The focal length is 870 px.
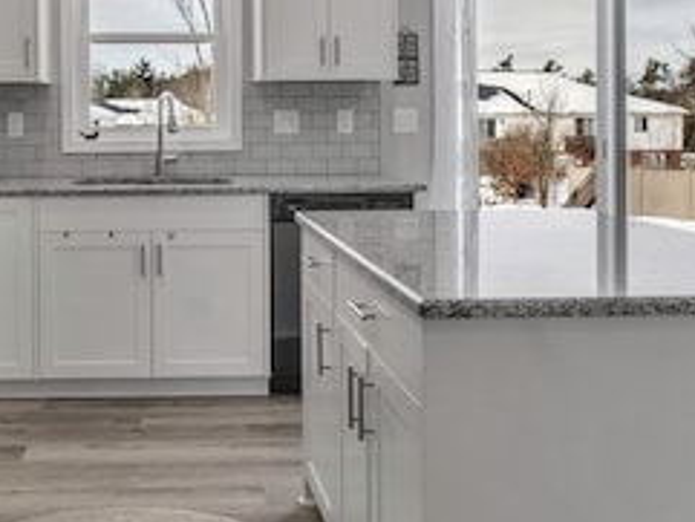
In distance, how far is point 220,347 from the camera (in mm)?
3843

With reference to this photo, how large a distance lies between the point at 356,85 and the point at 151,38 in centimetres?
108

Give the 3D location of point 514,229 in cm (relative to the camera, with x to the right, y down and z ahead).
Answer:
(40, -9, 233)

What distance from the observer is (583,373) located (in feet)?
5.13

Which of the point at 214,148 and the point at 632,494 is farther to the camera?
the point at 214,148

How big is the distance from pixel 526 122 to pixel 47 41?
2.58 meters

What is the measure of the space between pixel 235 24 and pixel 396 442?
3.08 m

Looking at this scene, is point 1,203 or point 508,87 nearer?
point 1,203

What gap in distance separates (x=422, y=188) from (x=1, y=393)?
6.81 ft

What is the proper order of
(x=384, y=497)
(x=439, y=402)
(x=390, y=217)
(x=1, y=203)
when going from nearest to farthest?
(x=439, y=402) → (x=384, y=497) → (x=390, y=217) → (x=1, y=203)

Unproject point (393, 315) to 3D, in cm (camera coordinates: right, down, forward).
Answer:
(7, 9, 168)

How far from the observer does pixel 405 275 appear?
1.64 metres

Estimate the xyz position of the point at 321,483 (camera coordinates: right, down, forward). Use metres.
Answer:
(-0.09, 0.60, 2.51)

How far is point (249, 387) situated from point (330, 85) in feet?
5.21

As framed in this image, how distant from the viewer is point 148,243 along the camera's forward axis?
12.1ft

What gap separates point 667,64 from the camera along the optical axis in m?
5.01

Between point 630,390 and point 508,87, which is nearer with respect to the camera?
point 630,390

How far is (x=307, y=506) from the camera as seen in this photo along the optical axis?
9.28 ft

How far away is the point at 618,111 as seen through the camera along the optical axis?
16.4 feet

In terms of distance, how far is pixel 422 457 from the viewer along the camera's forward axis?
152 cm

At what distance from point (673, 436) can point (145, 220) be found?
100 inches

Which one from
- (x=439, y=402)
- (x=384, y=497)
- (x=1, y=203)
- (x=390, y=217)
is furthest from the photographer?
(x=1, y=203)

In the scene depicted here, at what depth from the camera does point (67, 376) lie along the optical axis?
371 cm
